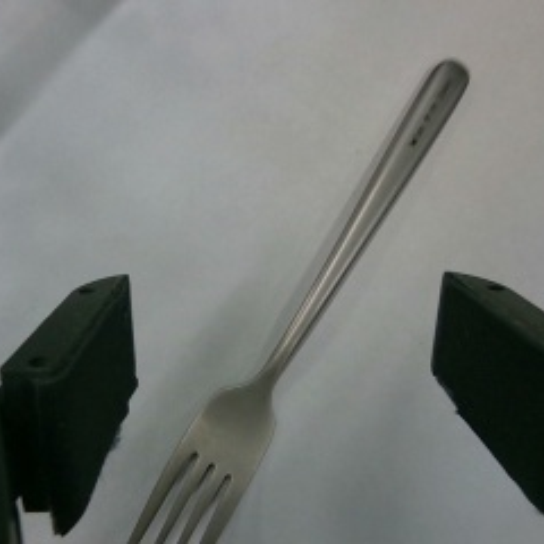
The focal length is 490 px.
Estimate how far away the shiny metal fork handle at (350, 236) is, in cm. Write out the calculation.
Real span: about 13.0 cm
Edges: (261, 382), (458, 64)
Span in the image = sqrt((458 - 261)^2 + (382 - 64)^2) = 374 px
Distance from the camera = focal length * real span / span in the image = 490 * 13.0 / 374 = 17.0 cm
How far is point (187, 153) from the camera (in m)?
0.16
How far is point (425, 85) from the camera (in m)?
0.17
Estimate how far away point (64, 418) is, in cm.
6.7
